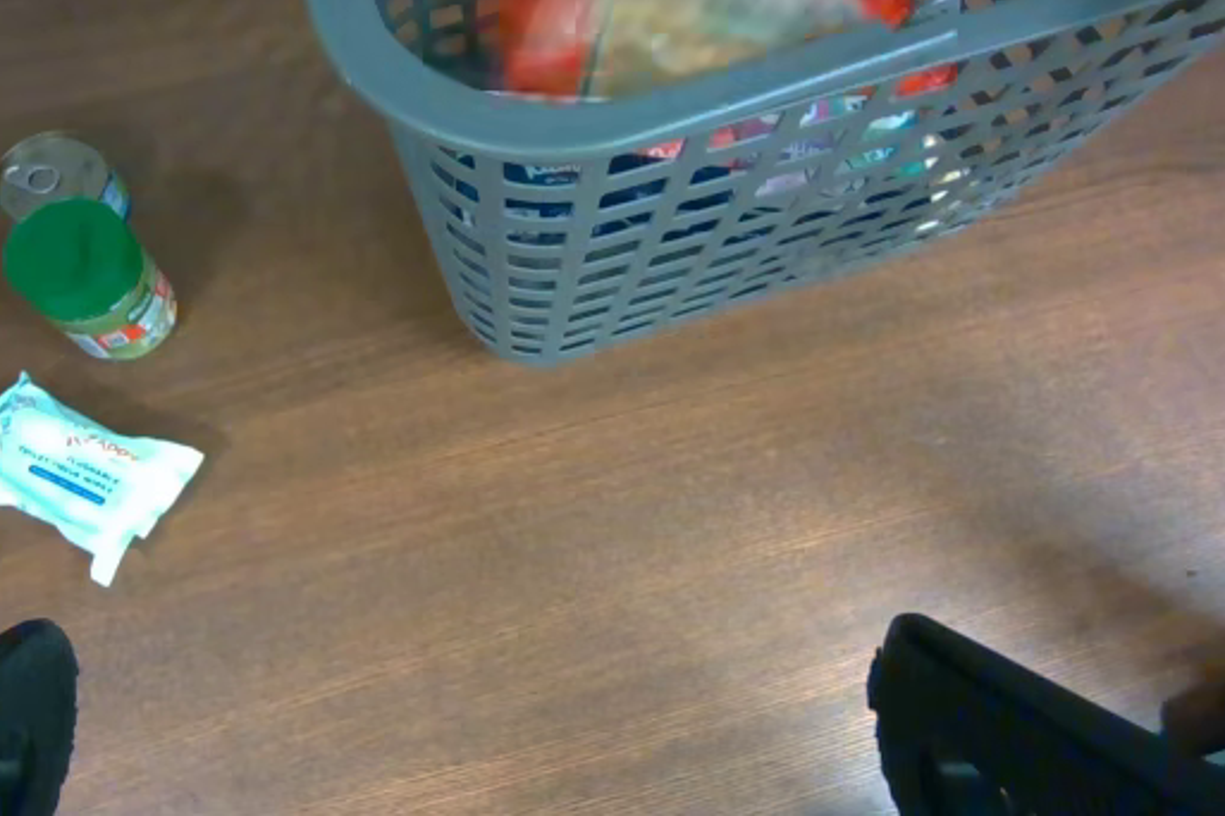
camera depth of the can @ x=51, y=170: 49.5 cm
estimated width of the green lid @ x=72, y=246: 6.7 cm
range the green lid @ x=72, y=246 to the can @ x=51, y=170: 11.5 cm
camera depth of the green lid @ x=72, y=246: 41.8 cm
